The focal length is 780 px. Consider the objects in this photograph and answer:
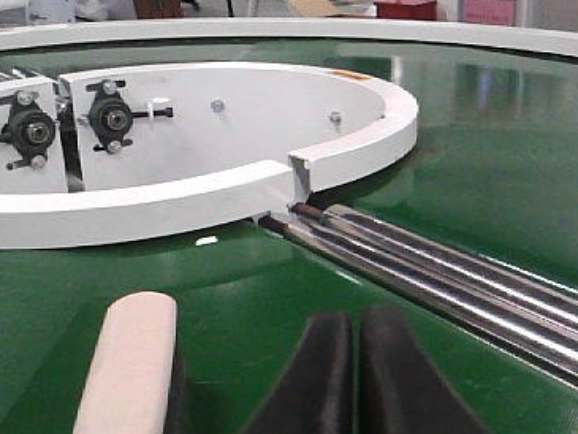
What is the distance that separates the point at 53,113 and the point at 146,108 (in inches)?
5.12

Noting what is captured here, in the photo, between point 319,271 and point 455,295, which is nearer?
point 455,295

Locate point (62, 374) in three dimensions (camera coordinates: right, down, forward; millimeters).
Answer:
(-130, 91, 477)

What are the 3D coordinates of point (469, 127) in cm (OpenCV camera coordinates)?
(22.1, -10.9, 94.1)

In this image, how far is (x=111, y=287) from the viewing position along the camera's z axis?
0.577m

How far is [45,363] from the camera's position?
1.604 ft

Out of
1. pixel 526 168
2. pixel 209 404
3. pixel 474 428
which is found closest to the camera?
pixel 474 428

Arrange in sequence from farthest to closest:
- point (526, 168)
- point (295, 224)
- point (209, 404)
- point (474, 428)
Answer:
point (526, 168) → point (295, 224) → point (209, 404) → point (474, 428)

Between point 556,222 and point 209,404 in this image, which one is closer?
point 209,404

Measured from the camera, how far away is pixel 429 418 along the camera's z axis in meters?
0.085

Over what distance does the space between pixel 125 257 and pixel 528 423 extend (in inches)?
13.29

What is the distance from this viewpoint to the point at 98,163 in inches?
45.07

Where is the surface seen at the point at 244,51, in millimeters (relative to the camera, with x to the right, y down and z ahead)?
(-87, -327, 1545)

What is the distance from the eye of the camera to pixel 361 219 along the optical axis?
0.676 metres

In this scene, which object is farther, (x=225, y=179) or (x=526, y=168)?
(x=526, y=168)

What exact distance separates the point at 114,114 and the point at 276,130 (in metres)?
0.226

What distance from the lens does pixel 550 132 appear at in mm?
911

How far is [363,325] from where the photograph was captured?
0.359ft

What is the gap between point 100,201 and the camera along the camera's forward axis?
0.632 meters

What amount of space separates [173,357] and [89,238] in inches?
10.43

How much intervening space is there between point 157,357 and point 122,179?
0.816 m

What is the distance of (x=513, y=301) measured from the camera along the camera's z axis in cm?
52.6

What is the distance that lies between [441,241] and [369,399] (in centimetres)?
54.7
